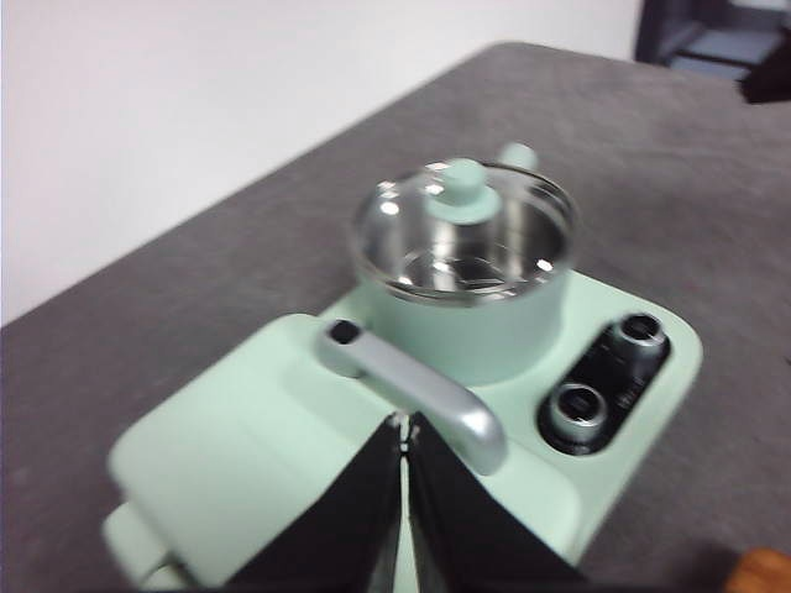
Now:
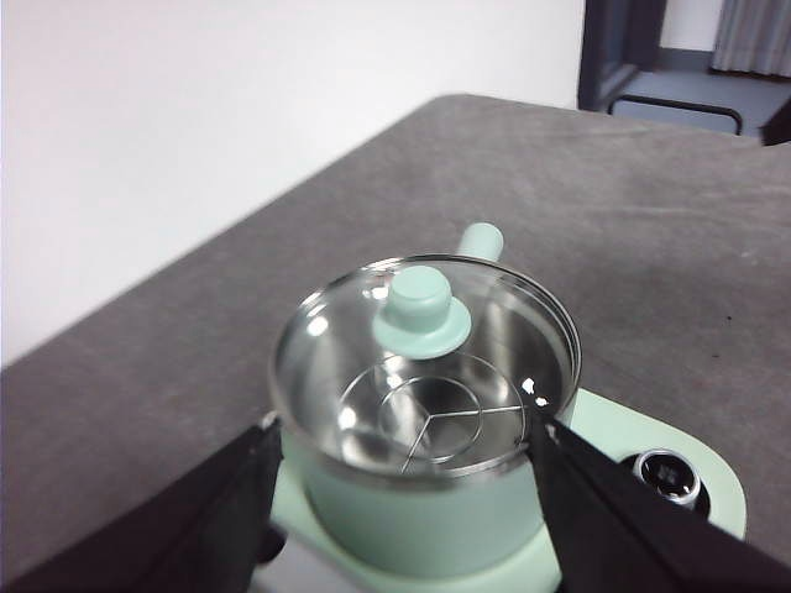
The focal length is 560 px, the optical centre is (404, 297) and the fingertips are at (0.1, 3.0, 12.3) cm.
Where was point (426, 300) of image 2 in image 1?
[466, 181]
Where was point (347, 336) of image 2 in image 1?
[408, 219]
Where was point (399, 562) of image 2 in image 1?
[438, 369]
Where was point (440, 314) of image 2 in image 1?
[475, 192]
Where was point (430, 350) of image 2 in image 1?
[466, 218]
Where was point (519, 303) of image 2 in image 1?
[536, 198]
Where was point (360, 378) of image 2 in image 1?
[415, 258]
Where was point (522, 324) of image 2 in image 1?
[537, 213]
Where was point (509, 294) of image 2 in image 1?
[530, 192]
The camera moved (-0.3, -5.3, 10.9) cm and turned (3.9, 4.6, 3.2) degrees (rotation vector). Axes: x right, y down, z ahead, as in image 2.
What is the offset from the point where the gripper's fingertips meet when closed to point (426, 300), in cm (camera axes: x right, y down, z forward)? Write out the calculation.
Match in image 1: (466, 181)
Lens distortion: small
Corrected for the turn = (466, 181) rotated by (-3.9, -4.6, -3.2) degrees = (415, 219)
Disparity in y = 219 − 300 = -81 px
Pixels from centre = 219 − 297 = -78 px
Depth = (focal length × move down − pixels from centre × move ahead) / disparity = (560 × (-5.3) − (-78) × 10.9) / (-81) = (-2968 − (-850.2)) / (-81) = -2117.8 / (-81) = 26.1 cm
Right of the camera = (x − centre x) × depth / focal length = (426 − 404) × 26.1 / 560 = 1.0 cm
Down from the camera = (y − centre y) × depth / focal length = (300 − 297) × 26.1 / 560 = 0.1 cm
Offset = (right, down, depth) − fingertips = (1.0, 0.1, 26.1) − (0.1, 3.0, 12.3) = (0.9, -2.9, 13.8) cm
Between the fingers? no
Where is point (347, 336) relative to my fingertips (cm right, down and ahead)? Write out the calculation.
Match in image 1: (408, 219)
Lens distortion: small
Corrected for the turn = (408, 219) rotated by (-3.9, -4.6, -3.2) degrees = (360, 259)
Disparity in y = 259 − 336 = -77 px
Pixels from centre = 259 − 297 = -38 px
Depth = (focal length × move down − pixels from centre × move ahead) / disparity = (560 × (-5.3) − (-38) × 10.9) / (-77) = (-2968 − (-414.2)) / (-77) = -2553.8 / (-77) = 33.2 cm
Right of the camera = (x − centre x) × depth / focal length = (347 − 404) × 33.2 / 560 = -3.4 cm
Down from the camera = (y − centre y) × depth / focal length = (336 − 297) × 33.2 / 560 = 2.3 cm
Offset = (right, down, depth) − fingertips = (-3.4, 2.3, 33.2) − (0.1, 3.0, 12.3) = (-3.5, -0.7, 20.9) cm
Between the fingers? no
